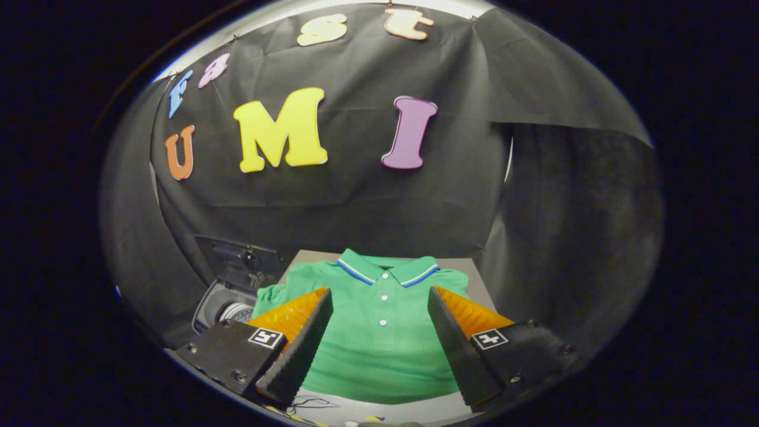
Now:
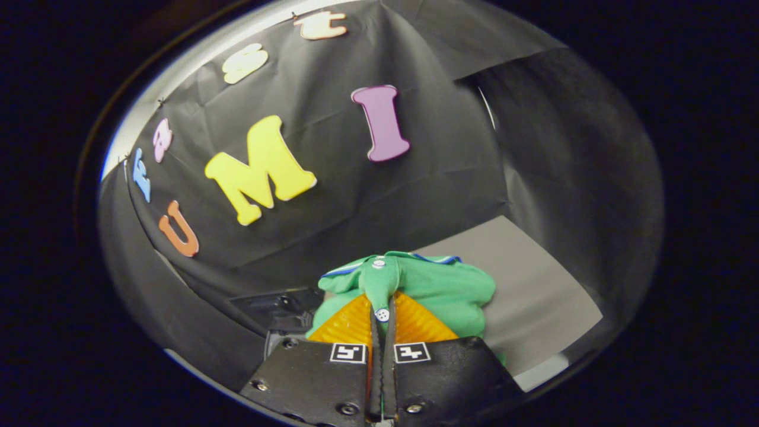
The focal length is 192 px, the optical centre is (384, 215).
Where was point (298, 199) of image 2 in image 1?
[302, 169]
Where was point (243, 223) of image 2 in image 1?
[243, 169]
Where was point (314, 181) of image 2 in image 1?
[324, 160]
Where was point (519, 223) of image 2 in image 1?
[483, 271]
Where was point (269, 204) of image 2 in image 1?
[275, 162]
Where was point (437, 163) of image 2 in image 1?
[438, 189]
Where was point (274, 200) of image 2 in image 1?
[281, 161]
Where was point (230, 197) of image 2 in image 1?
[243, 142]
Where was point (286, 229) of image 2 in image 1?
[278, 191]
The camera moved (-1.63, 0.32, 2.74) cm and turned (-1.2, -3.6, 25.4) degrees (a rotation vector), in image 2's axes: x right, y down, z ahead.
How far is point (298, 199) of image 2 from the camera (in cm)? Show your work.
Same point in image 1: (302, 169)
Lens distortion: too large to triangulate
Depth ≈ 57.6 cm
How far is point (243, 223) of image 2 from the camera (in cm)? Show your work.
Same point in image 1: (243, 169)
Lens distortion: too large to triangulate
Depth ≈ 56.5 cm
